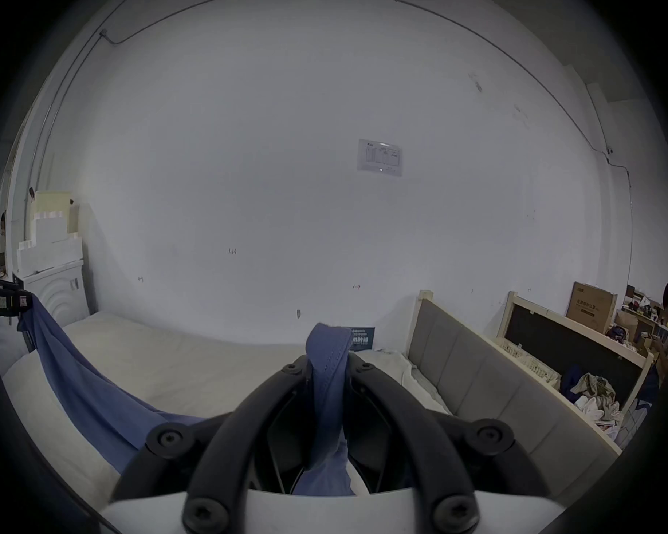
Query: Distance of the point at (376, 390) relative to the point at (208, 196)? Give it in m. Format: JSON
Result: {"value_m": 1.070}
Query: Which of the point at (376, 390) and the point at (393, 371) is at the front, depth-wise? Format: JSON
Result: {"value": "point at (376, 390)"}
Query: Checking: how far is the point at (148, 265) from my camera right now? Give it in m. Format: JSON
Result: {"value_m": 0.864}
Query: Depth to the point at (286, 110), please. Give it in m. Format: JSON
Result: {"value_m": 0.803}
